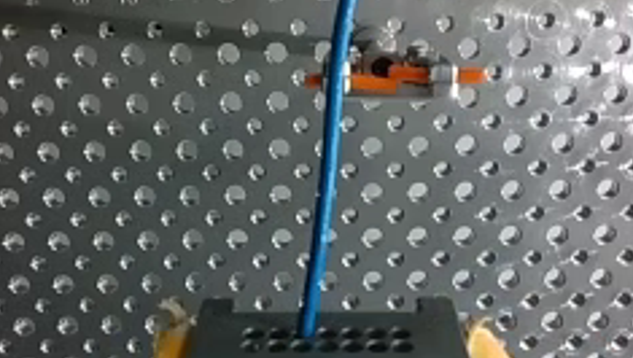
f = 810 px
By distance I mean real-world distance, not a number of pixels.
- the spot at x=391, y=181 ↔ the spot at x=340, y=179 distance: 2.2 cm
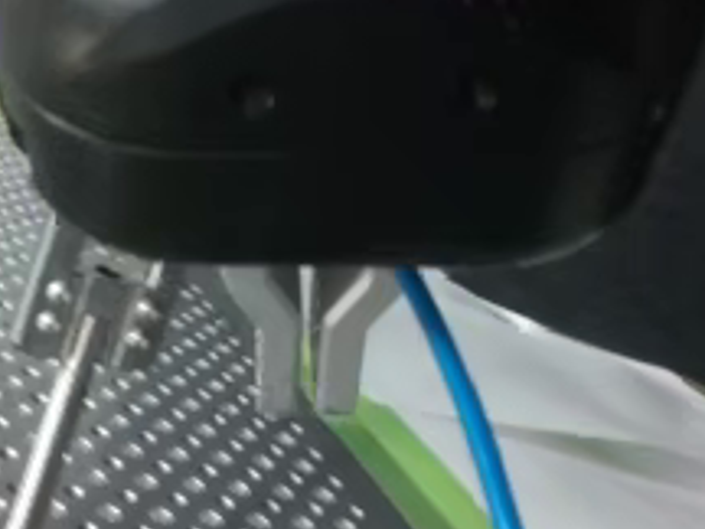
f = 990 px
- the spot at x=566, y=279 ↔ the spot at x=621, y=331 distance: 6.1 cm
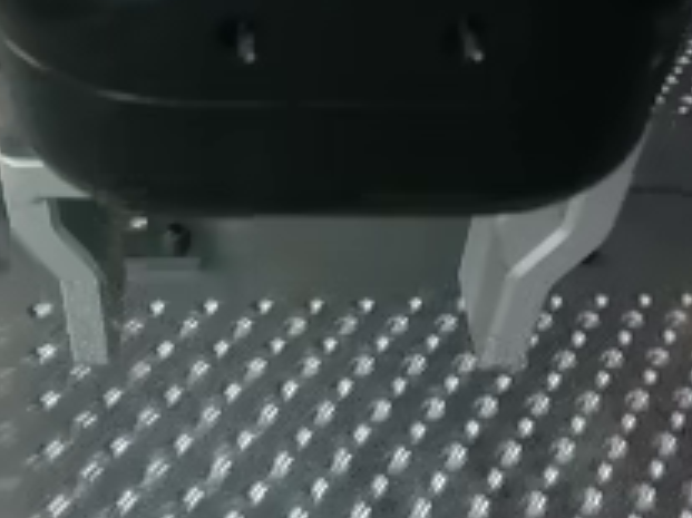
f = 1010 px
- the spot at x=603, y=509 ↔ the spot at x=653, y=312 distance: 11.1 cm
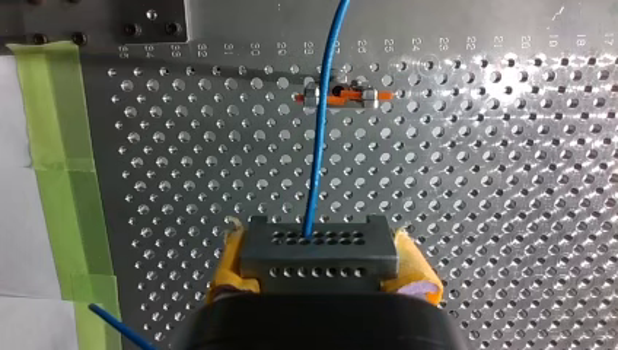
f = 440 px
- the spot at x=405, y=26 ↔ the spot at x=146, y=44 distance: 19.3 cm
